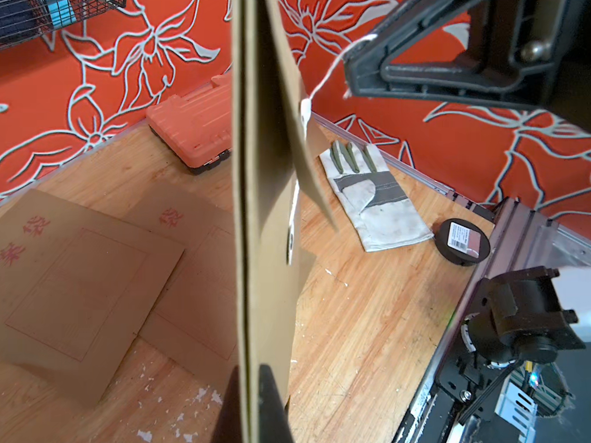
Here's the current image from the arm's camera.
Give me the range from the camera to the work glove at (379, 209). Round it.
0.56 meters
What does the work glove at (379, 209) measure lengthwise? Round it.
0.25 meters
